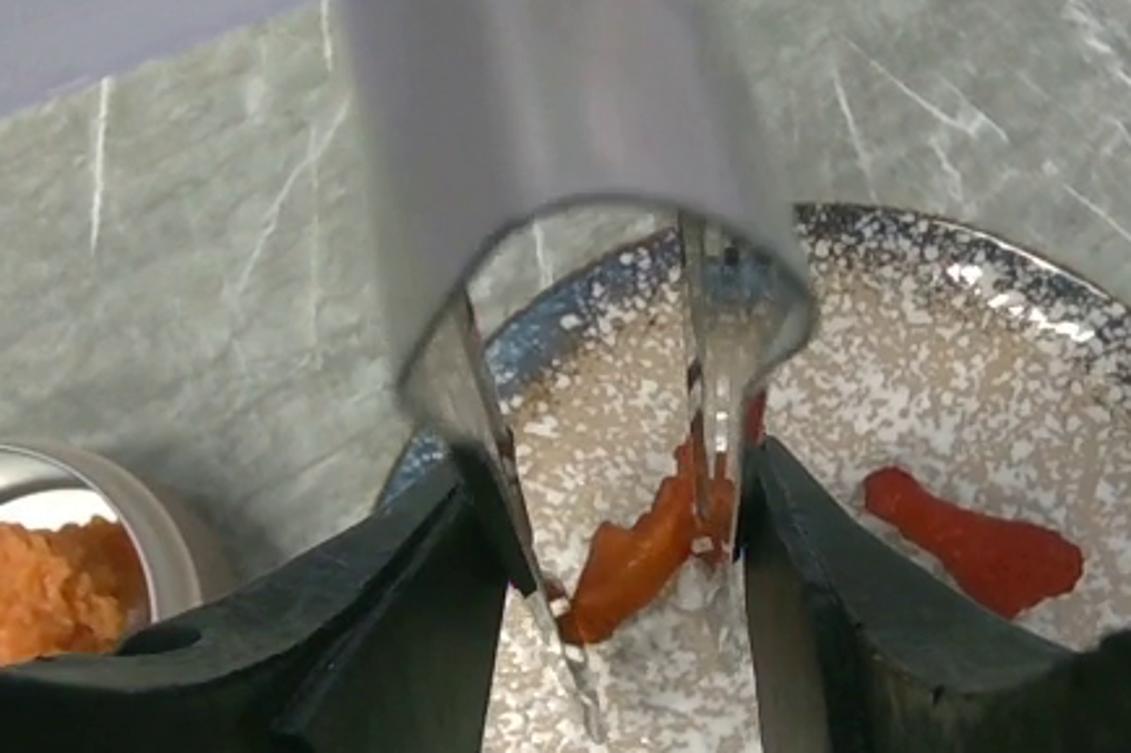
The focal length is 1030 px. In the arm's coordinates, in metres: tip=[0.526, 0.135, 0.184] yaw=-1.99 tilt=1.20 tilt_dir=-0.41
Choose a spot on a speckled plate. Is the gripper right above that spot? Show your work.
Speckled plate: pixel (968, 363)
Where the gripper would land: (658, 567)
Gap right in the picture: about 0.095 m
Gap up in the picture: about 0.063 m
Picture right, in the arm's axes = (cos(yaw), sin(yaw)) = (cos(-1.99), sin(-1.99)) = (-0.407, -0.913)
Picture up, in the arm's axes = (-sin(yaw), cos(yaw)) = (0.913, -0.407)
Move = gap right * picture right + gap up * picture up = 0.095 * (-0.407, -0.913) + 0.063 * (0.913, -0.407) = (0.019, -0.112) m
Goal = tip + move = (0.526, 0.135) + (0.019, -0.112) = (0.545, 0.023) m
Length of the move = sqrt(0.019^2 + (-0.112)^2) = 0.114 m
Lined up (within 0.02 m)? 0.114 >= 0.02, so no
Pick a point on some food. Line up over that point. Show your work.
Food: pixel (58, 587)
Where the gripper would land: (658, 567)
Gap right in the picture: about -0.141 m
Gap up in the picture: about -0.011 m
Picture right, in the arm's axes = (cos(yaw), sin(yaw)) = (cos(-1.99), sin(-1.99)) = (-0.407, -0.913)
Picture up, in the arm's axes = (-sin(yaw), cos(yaw)) = (0.913, -0.407)
Move = gap right * picture right + gap up * picture up = -0.141 * (-0.407, -0.913) + (-0.011) * (0.913, -0.407) = (0.047, 0.133) m
Goal = tip + move = (0.526, 0.135) + (0.047, 0.133) = (0.573, 0.268) m
Length of the move = sqrt(0.047^2 + 0.133^2) = 0.141 m
Already lined up (within 0.02 m)? 0.141 >= 0.02, so no
